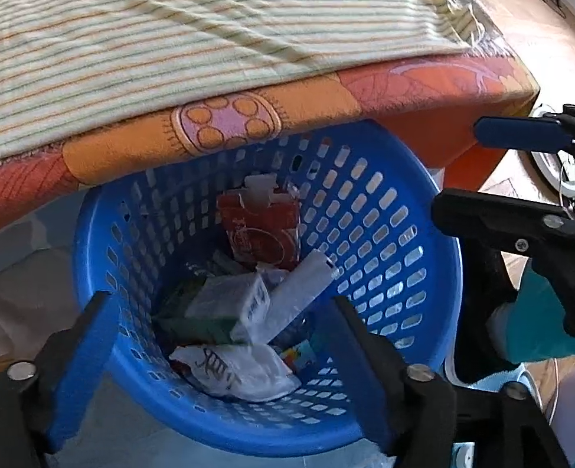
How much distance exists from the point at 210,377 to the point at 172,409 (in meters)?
0.176

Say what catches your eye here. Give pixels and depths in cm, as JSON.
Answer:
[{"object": "bed", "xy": [270, 98], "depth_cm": 18.5}, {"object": "white tube-like packet", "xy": [302, 290], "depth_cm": 39.4}]

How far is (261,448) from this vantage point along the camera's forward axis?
161 mm

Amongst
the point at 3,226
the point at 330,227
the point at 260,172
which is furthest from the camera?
the point at 330,227

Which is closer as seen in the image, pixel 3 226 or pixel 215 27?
pixel 3 226

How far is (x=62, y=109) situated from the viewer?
0.476ft

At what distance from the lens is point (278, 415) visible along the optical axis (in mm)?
251

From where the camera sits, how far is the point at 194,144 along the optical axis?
16.4 centimetres

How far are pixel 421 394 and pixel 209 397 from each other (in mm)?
298

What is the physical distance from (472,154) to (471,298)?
0.202m

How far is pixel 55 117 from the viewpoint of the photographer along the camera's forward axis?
0.142 metres

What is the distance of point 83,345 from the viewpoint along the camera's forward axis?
0.268 feet

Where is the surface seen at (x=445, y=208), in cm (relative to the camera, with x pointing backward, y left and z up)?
(-13.4, -6.3, 0.9)

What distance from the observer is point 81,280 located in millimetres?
176

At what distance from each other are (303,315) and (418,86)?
0.274 m

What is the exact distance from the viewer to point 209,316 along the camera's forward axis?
33.7 centimetres

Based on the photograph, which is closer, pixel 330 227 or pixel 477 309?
pixel 330 227

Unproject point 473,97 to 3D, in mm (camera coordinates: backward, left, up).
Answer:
(-257, -158, 105)
